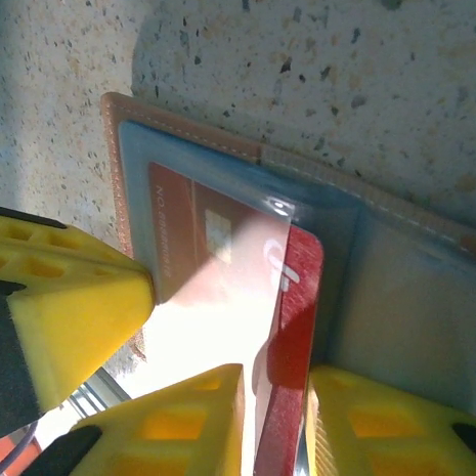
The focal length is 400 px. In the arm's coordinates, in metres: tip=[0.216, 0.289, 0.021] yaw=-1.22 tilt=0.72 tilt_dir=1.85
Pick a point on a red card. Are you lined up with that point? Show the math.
Red card: pixel (292, 333)
Where the gripper would land if lowered straight down: (280, 377)
Gap right in the image: about 0.003 m
Gap up in the image: about 0.013 m
Image right, in the arm's axes = (cos(yaw), sin(yaw)) = (cos(-1.22), sin(-1.22)) = (0.344, -0.939)
Image up, in the arm's axes = (-sin(yaw), cos(yaw)) = (0.939, 0.344)
Move = gap right * image right + gap up * image up = 0.003 * (0.344, -0.939) + 0.013 * (0.939, 0.344) = (0.013, 0.002) m
New position = tip + move = (0.216, 0.289) + (0.013, 0.002) = (0.229, 0.291) m
Length of the move = sqrt(0.013^2 + 0.002^2) = 0.013 m
Lined up (within 0.02 m)? 0.013 < 0.02, so yes
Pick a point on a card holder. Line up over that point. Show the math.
Card holder: pixel (430, 311)
Where the gripper would land if lowered straight down: (280, 377)
Gap right in the image: about 0.029 m
Gap up in the image: about 0.027 m
Image right, in the arm's axes = (cos(yaw), sin(yaw)) = (cos(-1.22), sin(-1.22)) = (0.344, -0.939)
Image up, in the arm's axes = (-sin(yaw), cos(yaw)) = (0.939, 0.344)
Move = gap right * image right + gap up * image up = 0.029 * (0.344, -0.939) + 0.027 * (0.939, 0.344) = (0.035, -0.018) m
New position = tip + move = (0.216, 0.289) + (0.035, -0.018) = (0.251, 0.271) m
Length of the move = sqrt(0.035^2 + (-0.018)^2) = 0.039 m
Lined up before the move (within 0.02 m)? 0.039 >= 0.02, so no
